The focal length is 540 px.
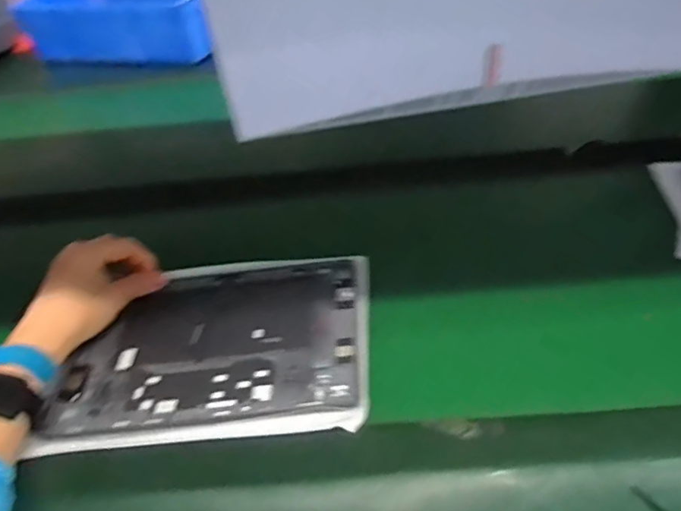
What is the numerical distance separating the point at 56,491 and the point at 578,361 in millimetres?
445

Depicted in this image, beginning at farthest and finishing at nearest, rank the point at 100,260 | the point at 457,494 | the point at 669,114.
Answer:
the point at 669,114
the point at 100,260
the point at 457,494

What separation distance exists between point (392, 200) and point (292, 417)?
36.0 centimetres

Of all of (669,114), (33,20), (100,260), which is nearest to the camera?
(100,260)

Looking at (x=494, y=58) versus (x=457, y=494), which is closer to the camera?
(x=457, y=494)

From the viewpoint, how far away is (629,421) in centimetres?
36.7

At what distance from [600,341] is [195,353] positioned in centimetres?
36.8

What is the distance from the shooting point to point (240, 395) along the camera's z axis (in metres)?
0.443

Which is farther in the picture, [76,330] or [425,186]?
[425,186]

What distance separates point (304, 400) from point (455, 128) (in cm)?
57.0

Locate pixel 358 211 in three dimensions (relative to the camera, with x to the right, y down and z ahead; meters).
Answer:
(0.025, -0.057, 0.705)

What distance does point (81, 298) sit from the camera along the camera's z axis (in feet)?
1.577

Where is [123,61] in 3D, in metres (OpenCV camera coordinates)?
(-0.385, -0.347, 1.003)

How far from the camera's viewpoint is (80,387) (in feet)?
1.545

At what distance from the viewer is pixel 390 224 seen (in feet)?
2.319

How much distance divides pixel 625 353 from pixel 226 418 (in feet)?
1.156

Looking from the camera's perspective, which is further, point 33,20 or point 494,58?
point 33,20

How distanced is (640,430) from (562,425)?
0.053 metres

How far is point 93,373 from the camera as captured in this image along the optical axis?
48.1 cm

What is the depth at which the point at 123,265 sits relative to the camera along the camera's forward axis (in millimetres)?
528

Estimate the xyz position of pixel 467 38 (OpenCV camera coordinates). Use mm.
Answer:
(115, -195, 480)

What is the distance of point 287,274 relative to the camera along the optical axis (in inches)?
21.25

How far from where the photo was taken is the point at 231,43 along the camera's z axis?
48.5cm
